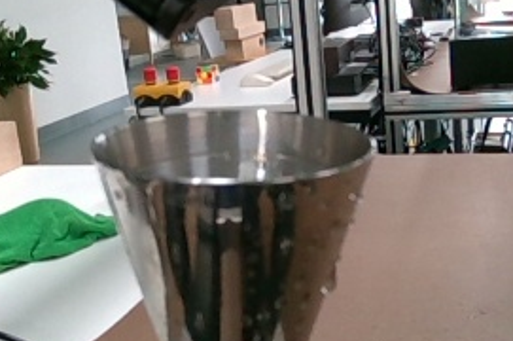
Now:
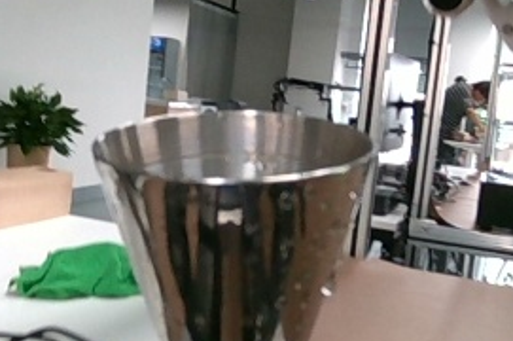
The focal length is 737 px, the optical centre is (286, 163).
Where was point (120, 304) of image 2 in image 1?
[59, 265]
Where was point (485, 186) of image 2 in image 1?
[454, 45]
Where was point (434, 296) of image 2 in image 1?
[403, 185]
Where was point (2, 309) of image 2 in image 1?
out of view
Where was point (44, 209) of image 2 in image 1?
out of view
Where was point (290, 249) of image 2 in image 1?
on the gripper
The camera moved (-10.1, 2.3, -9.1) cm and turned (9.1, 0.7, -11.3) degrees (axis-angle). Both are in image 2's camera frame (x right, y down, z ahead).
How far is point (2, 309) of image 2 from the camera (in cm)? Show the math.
Same point in image 1: out of view, so can't triangulate
Depth ≈ 88.9 cm
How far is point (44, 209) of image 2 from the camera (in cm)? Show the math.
Same point in image 1: out of view, so can't triangulate
Depth ≈ 143.7 cm
